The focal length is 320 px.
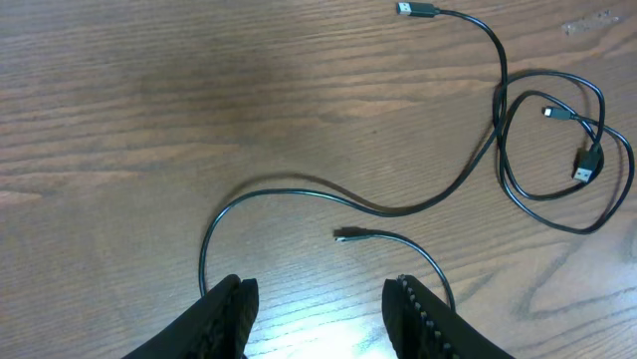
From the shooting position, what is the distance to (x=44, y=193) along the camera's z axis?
259 mm

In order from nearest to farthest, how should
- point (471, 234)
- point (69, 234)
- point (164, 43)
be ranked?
point (69, 234), point (164, 43), point (471, 234)

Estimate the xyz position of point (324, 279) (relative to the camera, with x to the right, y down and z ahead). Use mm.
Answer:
(3, 89, 287)

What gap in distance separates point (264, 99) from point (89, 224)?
0.592 ft

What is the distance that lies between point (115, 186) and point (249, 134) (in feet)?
0.391

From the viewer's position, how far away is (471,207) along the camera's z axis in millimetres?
319

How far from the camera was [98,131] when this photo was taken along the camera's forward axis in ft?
0.893

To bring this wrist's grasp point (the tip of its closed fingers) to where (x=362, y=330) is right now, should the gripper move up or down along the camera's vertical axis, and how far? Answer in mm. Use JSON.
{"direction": "down", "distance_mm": 100}

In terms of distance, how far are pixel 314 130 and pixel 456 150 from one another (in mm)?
145

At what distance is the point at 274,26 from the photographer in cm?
31.2

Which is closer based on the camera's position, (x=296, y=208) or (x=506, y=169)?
(x=296, y=208)

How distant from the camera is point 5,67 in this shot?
0.267 meters

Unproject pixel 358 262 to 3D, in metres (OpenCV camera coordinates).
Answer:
(0.034, 0.075, 0.294)

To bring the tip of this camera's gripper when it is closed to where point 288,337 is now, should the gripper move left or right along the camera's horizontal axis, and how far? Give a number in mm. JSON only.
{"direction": "left", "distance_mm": 27}

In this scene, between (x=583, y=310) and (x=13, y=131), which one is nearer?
(x=13, y=131)

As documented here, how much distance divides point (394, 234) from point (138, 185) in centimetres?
23.0

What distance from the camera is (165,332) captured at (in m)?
0.063

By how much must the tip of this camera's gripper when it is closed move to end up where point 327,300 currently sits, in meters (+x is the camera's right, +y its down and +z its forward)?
(0.007, 0.073, 0.189)

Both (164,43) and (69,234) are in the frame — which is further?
(164,43)

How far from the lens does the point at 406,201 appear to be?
0.309 metres

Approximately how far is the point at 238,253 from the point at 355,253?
10.4 centimetres

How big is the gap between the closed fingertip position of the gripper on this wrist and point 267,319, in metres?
0.203

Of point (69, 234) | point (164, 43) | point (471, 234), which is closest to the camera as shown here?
point (69, 234)

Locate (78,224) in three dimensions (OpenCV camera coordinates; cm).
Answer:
(-19.7, 3.7, 26.0)

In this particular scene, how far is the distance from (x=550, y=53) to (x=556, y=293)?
261 mm

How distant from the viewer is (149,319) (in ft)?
0.851

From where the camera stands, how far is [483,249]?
0.315 m
